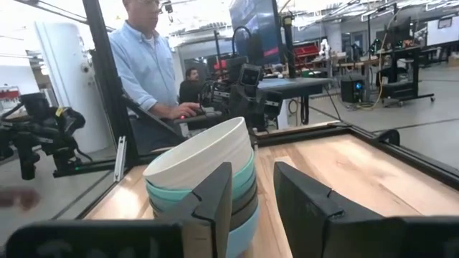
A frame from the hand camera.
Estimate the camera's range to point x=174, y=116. ~3.7 ft
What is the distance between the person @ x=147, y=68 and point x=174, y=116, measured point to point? ~1.1 ft
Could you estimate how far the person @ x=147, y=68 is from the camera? ~4.0 ft
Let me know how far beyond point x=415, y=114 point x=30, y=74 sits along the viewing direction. ~2.1 ft
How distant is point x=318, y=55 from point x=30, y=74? ~18.7 ft
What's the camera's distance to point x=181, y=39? ~16.4 ft
